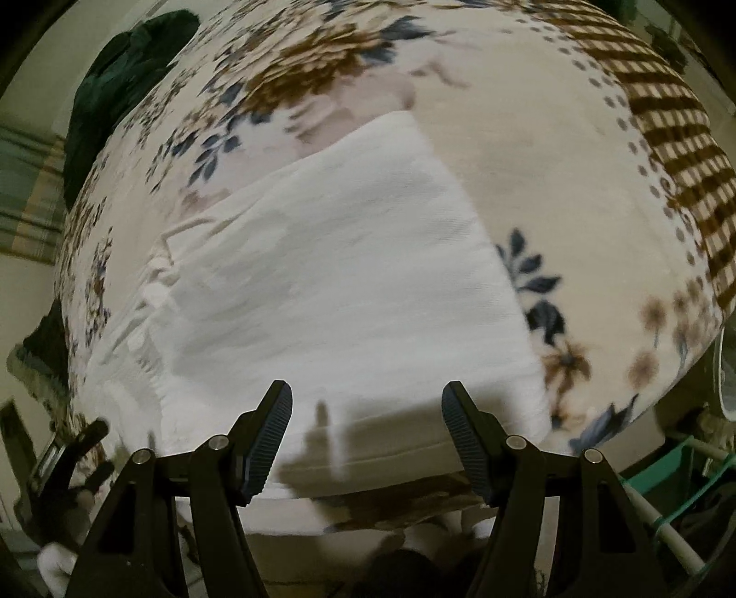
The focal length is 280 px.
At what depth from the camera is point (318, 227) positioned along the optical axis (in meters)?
0.174

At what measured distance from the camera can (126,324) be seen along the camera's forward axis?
0.259 metres

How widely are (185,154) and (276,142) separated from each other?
0.176 meters

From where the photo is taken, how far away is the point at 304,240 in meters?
0.178

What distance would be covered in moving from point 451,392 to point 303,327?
11.2 centimetres

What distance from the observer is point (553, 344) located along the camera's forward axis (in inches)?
6.04

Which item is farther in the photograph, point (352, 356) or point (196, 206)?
point (196, 206)

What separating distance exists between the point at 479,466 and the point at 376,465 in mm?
107

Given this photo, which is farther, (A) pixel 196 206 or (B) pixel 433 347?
(A) pixel 196 206

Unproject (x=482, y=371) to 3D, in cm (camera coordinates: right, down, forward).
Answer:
(6.5, 3.3, 14.7)

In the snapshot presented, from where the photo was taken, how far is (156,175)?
0.984 feet

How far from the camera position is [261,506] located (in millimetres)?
223

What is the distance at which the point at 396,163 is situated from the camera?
0.534ft

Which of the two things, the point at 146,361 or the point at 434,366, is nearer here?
the point at 434,366

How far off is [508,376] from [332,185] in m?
0.155

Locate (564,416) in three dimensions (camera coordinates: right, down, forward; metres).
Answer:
(0.131, 0.069, 0.144)

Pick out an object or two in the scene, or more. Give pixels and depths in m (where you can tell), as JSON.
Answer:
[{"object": "dark green garment", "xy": [120, 92]}, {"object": "white rod", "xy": [667, 529]}, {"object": "floral blanket", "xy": [529, 152], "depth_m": 0.159}]

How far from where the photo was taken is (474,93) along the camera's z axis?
169mm
